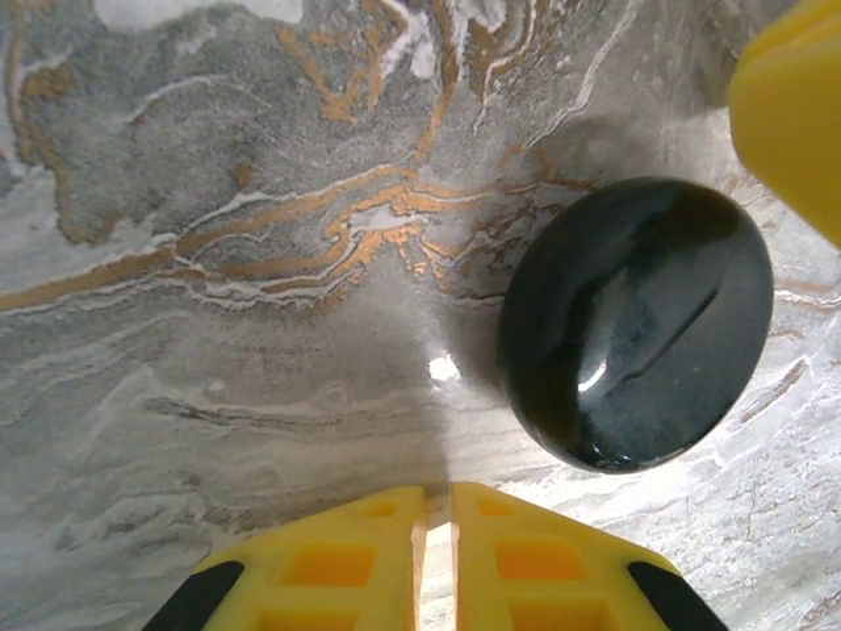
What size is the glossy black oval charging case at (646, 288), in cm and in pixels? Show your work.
Physical size: about 4.5 cm
Edge pixels: (576, 466), (689, 183)
Apparent size = sqrt((689 - 576)^2 + (466 - 183)^2) = 305 px
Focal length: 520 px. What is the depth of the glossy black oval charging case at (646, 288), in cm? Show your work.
Depth = focal length * physical size / apparent size = 520 * 4.5 / 305 = 7.7 cm
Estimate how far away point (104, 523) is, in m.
0.072
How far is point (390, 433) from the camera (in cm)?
8.6
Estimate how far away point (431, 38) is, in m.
0.069
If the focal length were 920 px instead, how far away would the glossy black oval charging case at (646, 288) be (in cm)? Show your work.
Depth = focal length * physical size / apparent size = 920 * 4.5 / 305 = 13.6 cm
